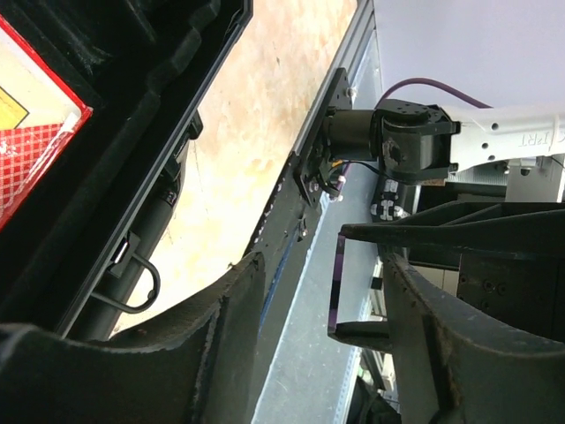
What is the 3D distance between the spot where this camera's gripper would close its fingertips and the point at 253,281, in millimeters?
37

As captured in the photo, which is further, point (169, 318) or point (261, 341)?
point (261, 341)

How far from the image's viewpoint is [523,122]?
375mm

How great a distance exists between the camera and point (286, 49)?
374 mm

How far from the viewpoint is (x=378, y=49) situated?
2.308 ft

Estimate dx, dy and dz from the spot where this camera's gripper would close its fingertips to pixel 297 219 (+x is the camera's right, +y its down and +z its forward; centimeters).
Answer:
(0.2, -1.1, 28.2)

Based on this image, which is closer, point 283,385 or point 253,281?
point 253,281

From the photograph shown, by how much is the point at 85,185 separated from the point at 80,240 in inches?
0.80

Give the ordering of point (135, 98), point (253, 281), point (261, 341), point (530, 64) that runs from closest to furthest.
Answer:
point (253, 281) < point (135, 98) < point (261, 341) < point (530, 64)

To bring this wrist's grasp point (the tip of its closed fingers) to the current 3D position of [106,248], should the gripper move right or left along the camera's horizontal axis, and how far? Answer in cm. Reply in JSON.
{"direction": "left", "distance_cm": 8.0}

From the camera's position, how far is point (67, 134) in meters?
0.152

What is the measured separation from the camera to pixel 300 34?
399 mm

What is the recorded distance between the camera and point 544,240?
0.130 metres

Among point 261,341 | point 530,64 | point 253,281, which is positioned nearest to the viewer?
point 253,281

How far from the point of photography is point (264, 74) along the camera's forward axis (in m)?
0.338

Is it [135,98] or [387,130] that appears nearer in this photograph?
[135,98]

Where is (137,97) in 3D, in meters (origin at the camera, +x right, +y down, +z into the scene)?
(-0.061, -0.048, 0.168)

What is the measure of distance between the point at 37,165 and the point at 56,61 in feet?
0.128

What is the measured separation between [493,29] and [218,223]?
0.582 meters

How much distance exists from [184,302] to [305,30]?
0.381m

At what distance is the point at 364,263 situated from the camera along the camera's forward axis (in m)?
0.749

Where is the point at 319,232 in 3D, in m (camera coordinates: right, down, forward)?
(0.049, 0.027, 0.496)

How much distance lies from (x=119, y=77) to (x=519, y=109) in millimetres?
395

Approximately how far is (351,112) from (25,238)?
38.0cm

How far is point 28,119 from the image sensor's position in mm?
139

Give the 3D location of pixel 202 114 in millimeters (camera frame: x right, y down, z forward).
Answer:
(-54, -67, 269)

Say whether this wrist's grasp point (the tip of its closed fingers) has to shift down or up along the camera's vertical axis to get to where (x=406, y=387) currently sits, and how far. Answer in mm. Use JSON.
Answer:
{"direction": "down", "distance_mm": 28}
